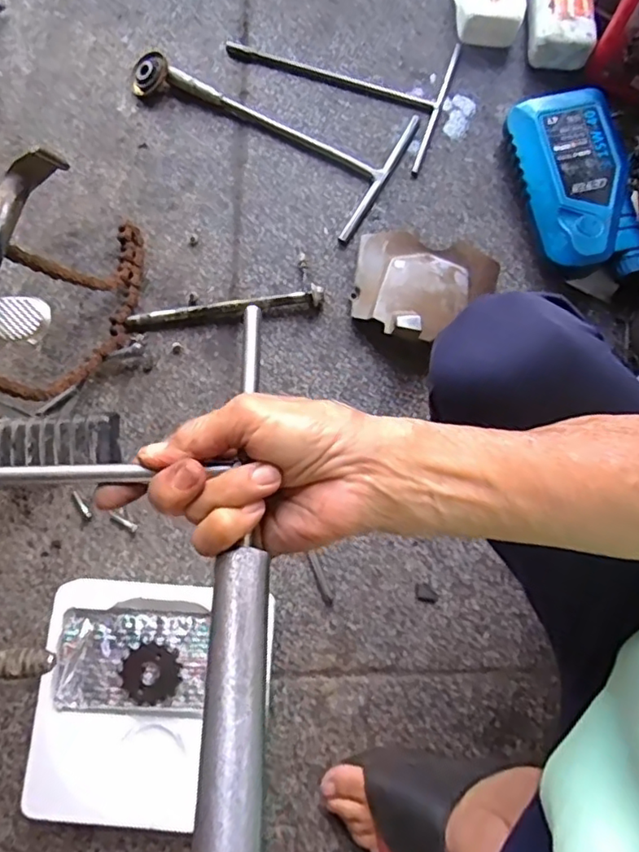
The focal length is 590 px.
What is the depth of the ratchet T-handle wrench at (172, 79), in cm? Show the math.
Opposite edges: (143, 54), (377, 199)
Actual span across the line of sight ≈ 35.0 cm
Span in pixels = √((377 - 143)² + (199 - 54)²) = 275 px
Depth = focal length · actual span / span in pixels = 590 · 35.0 / 275 = 75.1 cm
